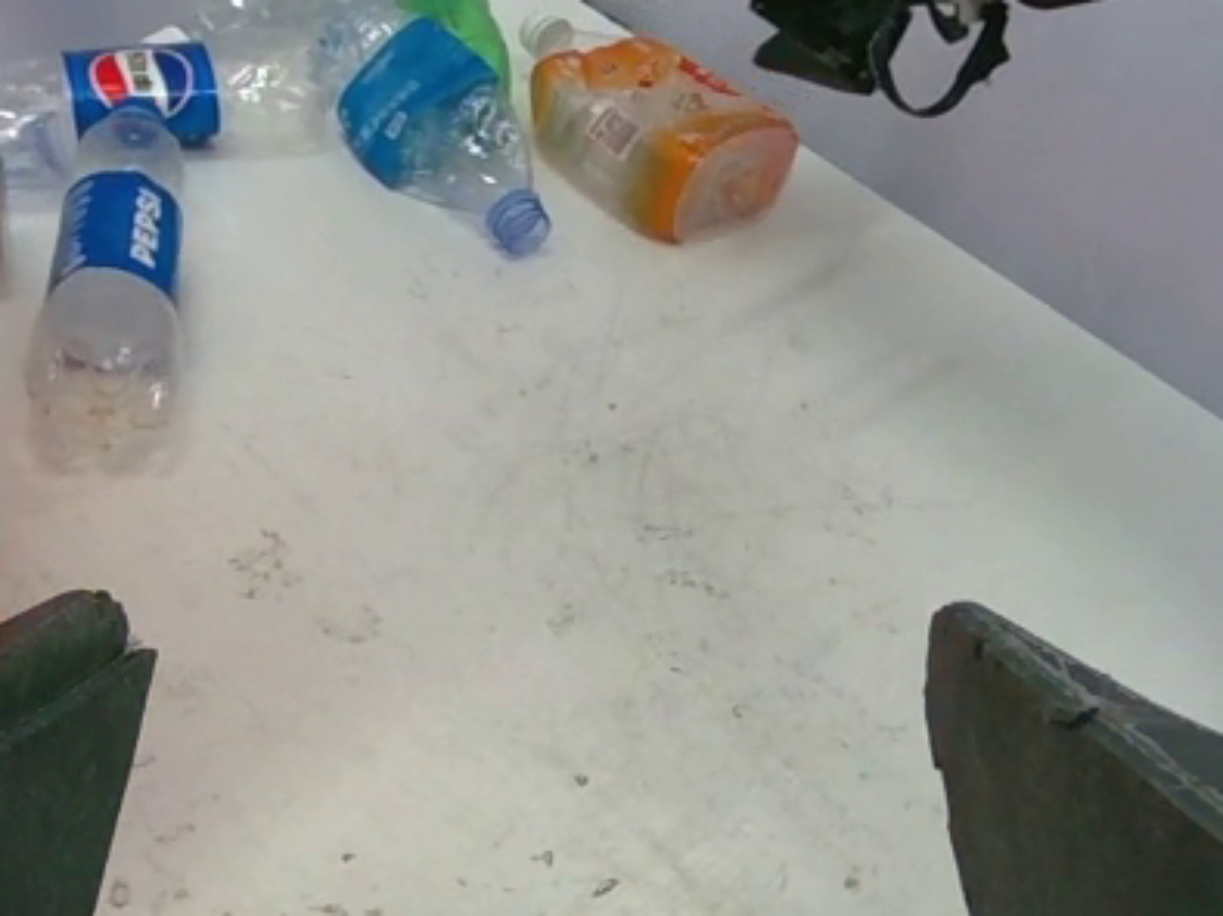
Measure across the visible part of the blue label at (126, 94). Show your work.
True span ≈ 7.5 cm
Opposite edges: (69, 94), (215, 94)
Apparent span = 215 − 69 = 146 px
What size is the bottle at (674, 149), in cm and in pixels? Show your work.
True span ≈ 16.8 cm
Opposite edges: (534, 63), (769, 208)
Apparent span = √((769 − 534)² + (208 − 63)²) = 276 px
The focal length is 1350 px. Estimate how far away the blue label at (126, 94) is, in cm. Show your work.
Distance = focal length × true span ÷ apparent span = 1350 × 7.5 ÷ 146 = 69.3 cm
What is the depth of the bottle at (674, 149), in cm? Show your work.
Distance = focal length × true span ÷ apparent span = 1350 × 16.8 ÷ 276 = 82.2 cm
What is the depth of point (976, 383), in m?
0.760
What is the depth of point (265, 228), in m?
0.721
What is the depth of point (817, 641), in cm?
59.3
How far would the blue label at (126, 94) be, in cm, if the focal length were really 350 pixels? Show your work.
Distance = focal length × true span ÷ apparent span = 350 × 7.5 ÷ 146 = 18.0 cm
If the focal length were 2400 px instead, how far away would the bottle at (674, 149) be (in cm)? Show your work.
Distance = focal length × true span ÷ apparent span = 2400 × 16.8 ÷ 276 = 146.1 cm
